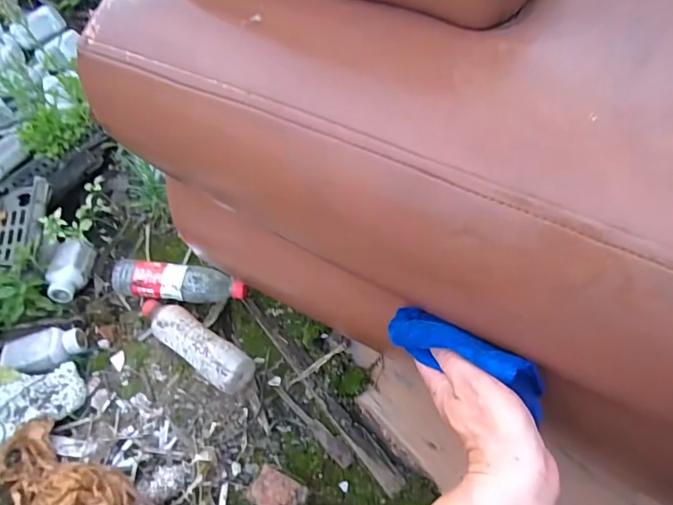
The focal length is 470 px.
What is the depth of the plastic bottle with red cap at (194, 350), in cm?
76.1
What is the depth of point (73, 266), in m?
0.83
